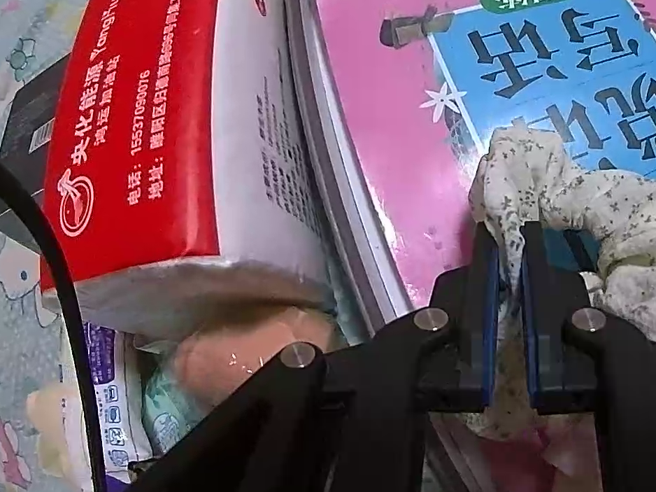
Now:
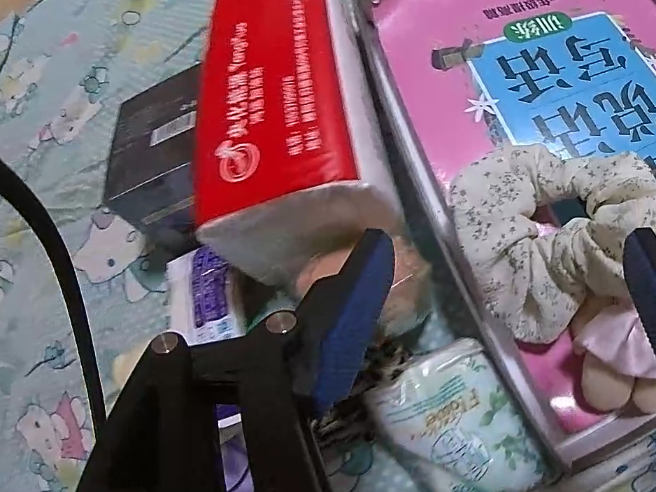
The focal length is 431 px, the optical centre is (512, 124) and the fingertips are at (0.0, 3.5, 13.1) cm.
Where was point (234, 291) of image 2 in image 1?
[124, 345]
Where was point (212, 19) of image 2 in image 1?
out of view
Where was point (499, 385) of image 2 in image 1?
out of view
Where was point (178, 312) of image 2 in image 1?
[68, 363]
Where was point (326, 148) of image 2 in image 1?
[172, 197]
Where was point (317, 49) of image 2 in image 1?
[191, 26]
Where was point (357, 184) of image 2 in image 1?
[215, 261]
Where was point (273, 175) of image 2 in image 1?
[108, 234]
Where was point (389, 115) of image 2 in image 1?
[310, 117]
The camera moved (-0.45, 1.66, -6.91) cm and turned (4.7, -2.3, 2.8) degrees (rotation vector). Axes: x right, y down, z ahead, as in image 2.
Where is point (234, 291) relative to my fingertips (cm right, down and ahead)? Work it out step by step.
Same point in image 1: (124, 345)
Lens distortion: too large to triangulate
Depth ≈ 15.9 cm
Right of the camera ≈ -12.9 cm
Down from the camera ≈ 7.8 cm
Offset = (right, down, depth) − fingertips = (-12.9, 7.8, 15.9) − (0.0, 3.5, 13.1) = (-12.9, 4.3, 2.8) cm
Between the fingers? no
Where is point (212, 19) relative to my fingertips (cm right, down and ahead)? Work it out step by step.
Same point in image 1: out of view, so can't triangulate
Depth ≈ 17.9 cm
Right of the camera ≈ -15.6 cm
Down from the camera ≈ -5.4 cm
Offset = (right, down, depth) − fingertips = (-15.6, -5.4, 17.9) − (0.0, 3.5, 13.1) = (-15.6, -8.9, 4.8) cm
Between the fingers? no
